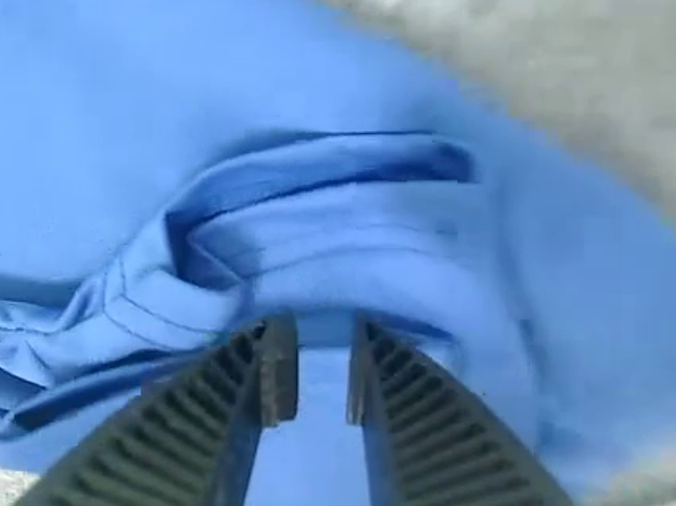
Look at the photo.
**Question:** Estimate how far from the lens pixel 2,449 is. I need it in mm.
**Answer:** ~174 millimetres.

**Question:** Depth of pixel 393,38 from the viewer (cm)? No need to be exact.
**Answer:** ~15 centimetres.

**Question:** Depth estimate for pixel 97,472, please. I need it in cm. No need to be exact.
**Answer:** ~9 centimetres.

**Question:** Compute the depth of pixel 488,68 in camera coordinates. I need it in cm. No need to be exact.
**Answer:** ~16 centimetres.

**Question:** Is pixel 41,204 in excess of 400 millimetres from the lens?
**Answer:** No.

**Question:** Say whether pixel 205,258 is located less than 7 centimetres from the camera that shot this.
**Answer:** No.

